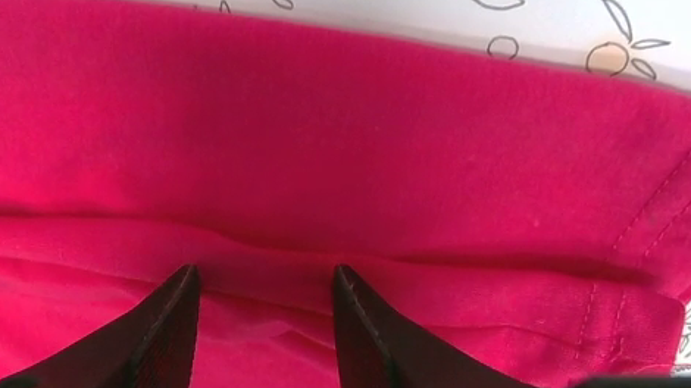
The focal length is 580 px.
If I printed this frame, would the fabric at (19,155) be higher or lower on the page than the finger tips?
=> higher
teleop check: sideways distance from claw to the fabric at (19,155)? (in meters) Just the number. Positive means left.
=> 0.065
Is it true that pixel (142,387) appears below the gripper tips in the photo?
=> yes
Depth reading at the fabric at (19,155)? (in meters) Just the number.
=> 0.152
